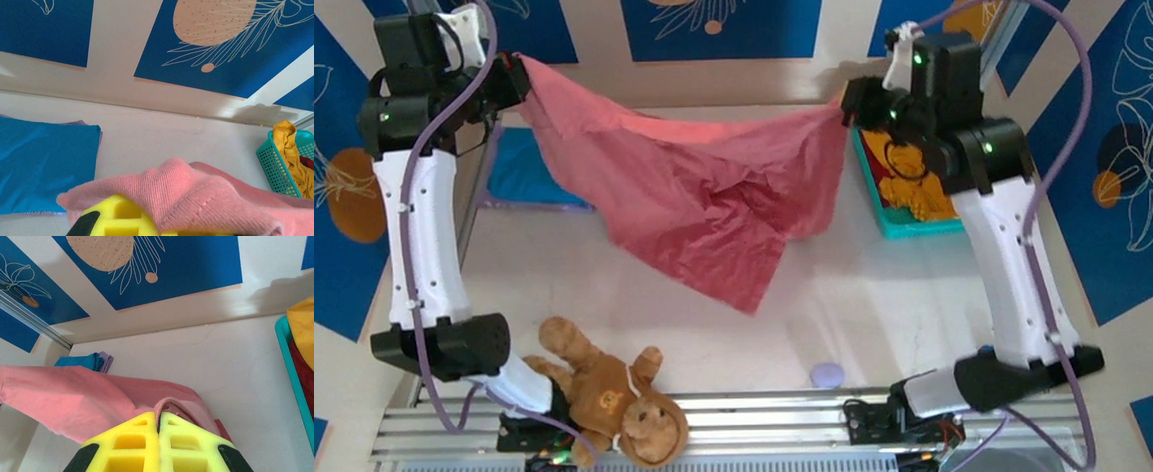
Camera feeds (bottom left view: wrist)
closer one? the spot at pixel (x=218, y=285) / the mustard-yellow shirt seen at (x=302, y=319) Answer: The mustard-yellow shirt seen at (x=302, y=319).
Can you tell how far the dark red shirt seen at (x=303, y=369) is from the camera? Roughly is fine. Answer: 41 centimeters.
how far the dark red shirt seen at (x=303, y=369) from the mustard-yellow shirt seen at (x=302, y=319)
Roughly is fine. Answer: 10 centimeters.
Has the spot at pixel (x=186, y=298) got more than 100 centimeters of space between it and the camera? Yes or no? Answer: No.
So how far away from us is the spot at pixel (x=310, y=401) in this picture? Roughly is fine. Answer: 38 centimeters.
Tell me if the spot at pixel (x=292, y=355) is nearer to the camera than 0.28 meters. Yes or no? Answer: No.
